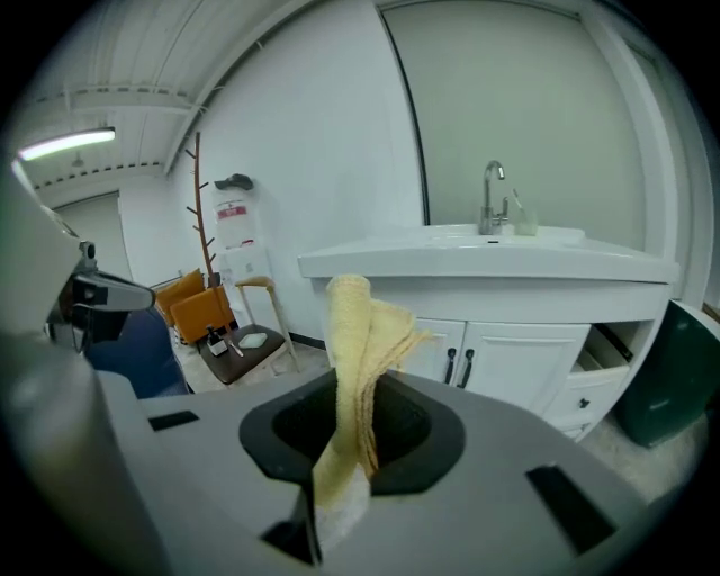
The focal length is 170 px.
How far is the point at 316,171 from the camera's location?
2.660 ft

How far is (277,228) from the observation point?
41.32 inches

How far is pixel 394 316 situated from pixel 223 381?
0.719m

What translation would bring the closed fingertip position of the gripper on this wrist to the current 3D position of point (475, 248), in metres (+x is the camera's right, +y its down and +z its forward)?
(0.182, -0.112, 0.120)

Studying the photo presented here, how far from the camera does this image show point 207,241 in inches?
60.09

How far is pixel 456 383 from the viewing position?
33.8 centimetres

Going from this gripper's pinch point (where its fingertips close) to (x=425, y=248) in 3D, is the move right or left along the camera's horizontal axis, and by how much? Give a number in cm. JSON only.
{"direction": "right", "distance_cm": 11.1}

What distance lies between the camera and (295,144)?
0.800 meters

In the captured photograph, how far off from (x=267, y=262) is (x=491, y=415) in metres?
1.361

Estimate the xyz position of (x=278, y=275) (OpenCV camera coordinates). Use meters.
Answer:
(-0.607, -0.085, 1.180)

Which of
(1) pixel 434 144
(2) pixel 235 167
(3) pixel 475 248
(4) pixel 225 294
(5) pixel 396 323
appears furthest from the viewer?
(4) pixel 225 294

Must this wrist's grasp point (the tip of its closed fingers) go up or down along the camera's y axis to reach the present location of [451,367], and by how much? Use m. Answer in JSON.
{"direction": "down", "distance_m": 0.123}

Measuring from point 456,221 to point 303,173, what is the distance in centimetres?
87.1

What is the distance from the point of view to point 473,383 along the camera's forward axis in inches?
12.95

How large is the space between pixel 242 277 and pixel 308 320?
55.6cm

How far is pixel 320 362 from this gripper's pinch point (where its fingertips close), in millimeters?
1167

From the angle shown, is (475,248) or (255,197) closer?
(475,248)

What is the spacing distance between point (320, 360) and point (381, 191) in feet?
3.731

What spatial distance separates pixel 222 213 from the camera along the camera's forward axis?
902 mm

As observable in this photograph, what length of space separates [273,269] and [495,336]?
51.36 inches

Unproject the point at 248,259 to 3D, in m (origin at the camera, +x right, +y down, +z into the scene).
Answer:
(-0.776, -0.188, 1.039)

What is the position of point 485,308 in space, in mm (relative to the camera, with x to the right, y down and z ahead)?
(231, 41, 271)

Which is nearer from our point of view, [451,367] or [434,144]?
[451,367]

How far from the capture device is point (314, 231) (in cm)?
93.7

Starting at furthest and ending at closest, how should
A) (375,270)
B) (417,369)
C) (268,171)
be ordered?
(268,171) > (417,369) > (375,270)

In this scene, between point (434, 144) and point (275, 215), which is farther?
point (275, 215)

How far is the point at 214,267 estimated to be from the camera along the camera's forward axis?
1.645m
